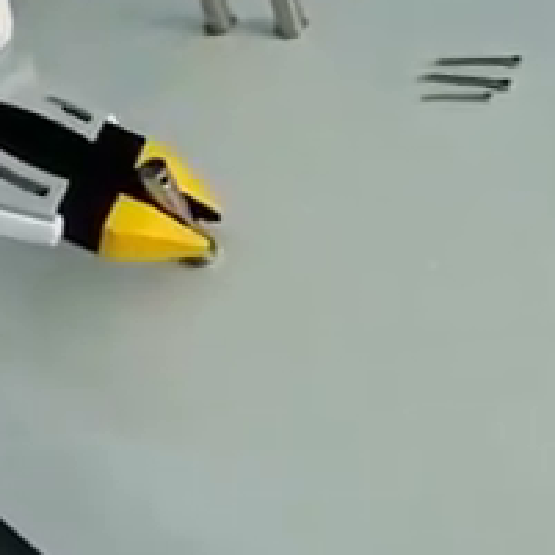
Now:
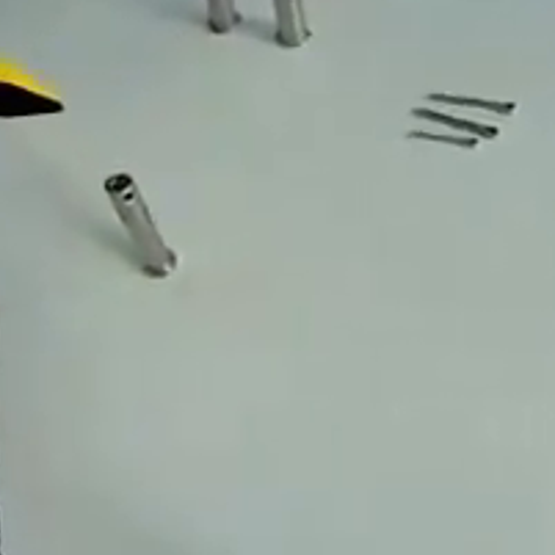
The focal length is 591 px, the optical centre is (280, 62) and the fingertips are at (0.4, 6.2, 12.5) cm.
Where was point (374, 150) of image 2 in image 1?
[386, 119]
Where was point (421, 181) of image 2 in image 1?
[436, 143]
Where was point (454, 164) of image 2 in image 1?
[467, 122]
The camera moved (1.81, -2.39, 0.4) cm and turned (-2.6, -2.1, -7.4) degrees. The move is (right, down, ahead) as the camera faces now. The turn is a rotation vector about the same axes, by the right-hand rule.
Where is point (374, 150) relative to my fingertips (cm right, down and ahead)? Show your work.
In image 1: (386, 119)
Lens distortion: small
With the camera's turn undone = (386, 119) rotated by (2.6, 2.1, 7.4) degrees = (401, 107)
Parallax in y = 107 − 150 = -43 px
Pixels from centre = 107 − 62 = 45 px
Depth = (focal length × move down − pixels from centre × move ahead) ÷ parallax = (591 × (-2.39) − 45 × 0.4) ÷ (-43) = (-1412.49 − 18) ÷ (-43) = -1430.49 ÷ (-43) = 33.3 cm
Right of the camera = (x − centre x) × depth ÷ focal length = (374 − 280) × 33.3 ÷ 591 = 5.3 cm
Down from the camera = (y − centre y) × depth ÷ focal length = (150 − 62) × 33.3 ÷ 591 = 5.0 cm
From the fingertips = (right, down, depth) − fingertips = (5.3, 5.0, 33.3) − (0.4, 6.2, 12.5) = (4.9, -1.2, 20.8) cm
Between the fingers? no
